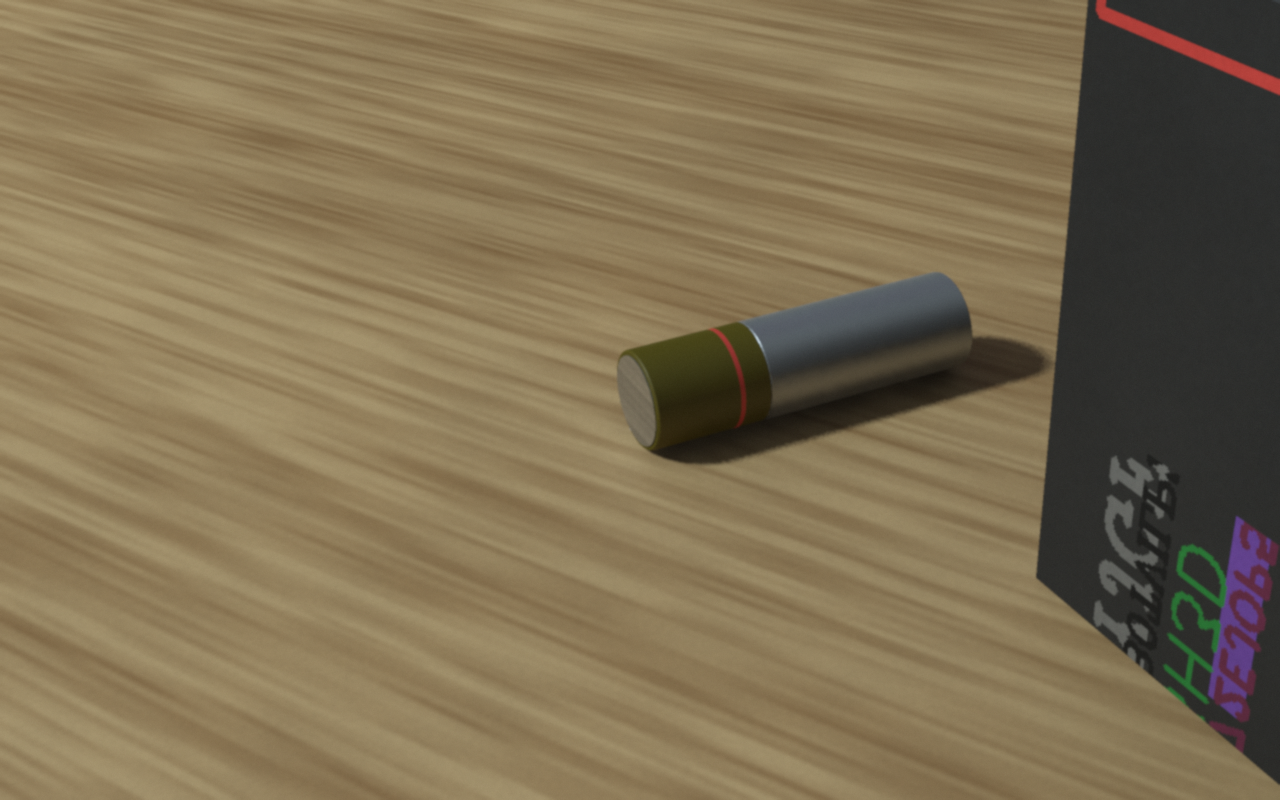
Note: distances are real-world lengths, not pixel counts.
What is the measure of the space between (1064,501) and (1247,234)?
0.048 meters

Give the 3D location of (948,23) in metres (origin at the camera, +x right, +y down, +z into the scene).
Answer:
(0.069, -0.084, 0.393)

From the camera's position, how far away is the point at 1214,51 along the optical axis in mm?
163

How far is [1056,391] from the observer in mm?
200

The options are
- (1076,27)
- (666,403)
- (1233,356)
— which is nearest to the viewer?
(1233,356)

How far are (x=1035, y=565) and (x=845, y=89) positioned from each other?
0.165 m

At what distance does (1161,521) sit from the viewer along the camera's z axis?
0.189 metres

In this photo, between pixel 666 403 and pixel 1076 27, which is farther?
pixel 1076 27

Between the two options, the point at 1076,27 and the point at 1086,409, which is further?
the point at 1076,27

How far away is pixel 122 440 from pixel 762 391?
0.301 feet

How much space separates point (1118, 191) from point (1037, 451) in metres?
0.066

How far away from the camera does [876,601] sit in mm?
213

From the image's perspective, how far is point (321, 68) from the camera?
0.384m

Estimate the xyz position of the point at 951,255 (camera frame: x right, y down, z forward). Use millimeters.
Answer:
(52, -24, 293)

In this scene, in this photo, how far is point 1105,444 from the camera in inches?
7.65

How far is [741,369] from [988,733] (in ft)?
0.220

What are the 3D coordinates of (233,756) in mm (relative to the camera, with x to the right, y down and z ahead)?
(-45, 39, 194)

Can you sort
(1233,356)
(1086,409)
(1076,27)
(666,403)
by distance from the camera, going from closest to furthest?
(1233,356)
(1086,409)
(666,403)
(1076,27)

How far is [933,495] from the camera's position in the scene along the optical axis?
23.2 centimetres

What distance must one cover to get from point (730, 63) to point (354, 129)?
0.269 feet

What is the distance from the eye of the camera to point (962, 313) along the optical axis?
0.251 meters

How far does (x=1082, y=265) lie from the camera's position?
0.623 ft

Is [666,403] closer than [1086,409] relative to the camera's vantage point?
No
